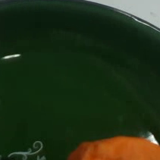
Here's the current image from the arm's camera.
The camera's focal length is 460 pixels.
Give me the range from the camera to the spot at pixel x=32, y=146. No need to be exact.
~10 inches
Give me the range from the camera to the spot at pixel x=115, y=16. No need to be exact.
~10 inches
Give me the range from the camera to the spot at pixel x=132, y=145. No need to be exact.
~9 inches
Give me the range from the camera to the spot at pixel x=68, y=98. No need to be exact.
~10 inches
